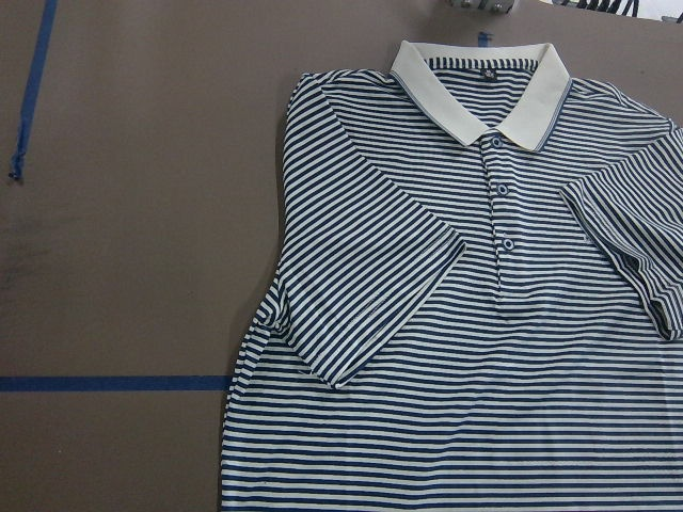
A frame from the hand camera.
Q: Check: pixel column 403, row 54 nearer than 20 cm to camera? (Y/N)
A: N
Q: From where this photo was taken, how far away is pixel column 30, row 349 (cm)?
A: It's roughly 33.5 cm from the lens.
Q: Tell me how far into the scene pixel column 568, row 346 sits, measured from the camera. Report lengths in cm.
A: The camera is 40.1 cm from pixel column 568, row 346.
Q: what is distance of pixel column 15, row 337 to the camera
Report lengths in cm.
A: 33.6 cm from the camera.
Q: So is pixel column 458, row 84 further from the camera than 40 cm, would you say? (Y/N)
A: Y
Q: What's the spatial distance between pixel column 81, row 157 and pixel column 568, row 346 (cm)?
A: Looks like 41.4 cm.
